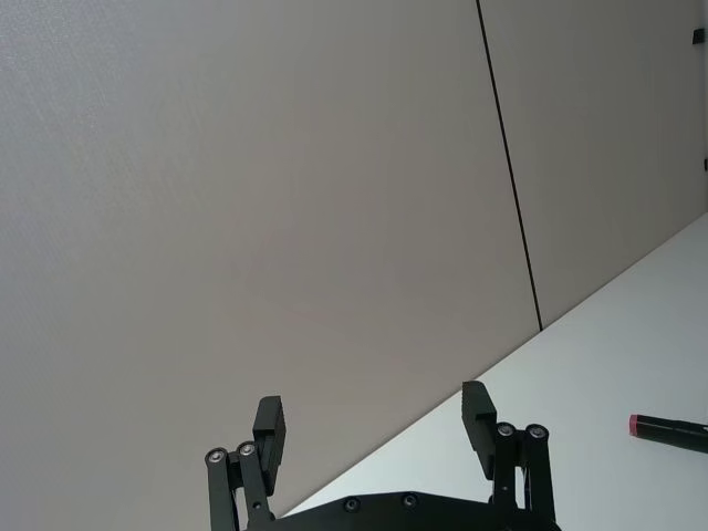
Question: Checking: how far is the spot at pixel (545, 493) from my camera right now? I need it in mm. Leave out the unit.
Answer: 139

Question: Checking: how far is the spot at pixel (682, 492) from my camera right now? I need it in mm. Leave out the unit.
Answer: 285

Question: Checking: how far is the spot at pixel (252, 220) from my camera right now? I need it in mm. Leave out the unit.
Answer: 320

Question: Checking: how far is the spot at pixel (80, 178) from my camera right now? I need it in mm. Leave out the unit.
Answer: 264

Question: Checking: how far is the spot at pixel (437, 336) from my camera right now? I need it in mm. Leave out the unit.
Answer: 416

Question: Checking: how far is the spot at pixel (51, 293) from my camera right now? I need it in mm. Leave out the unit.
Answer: 262

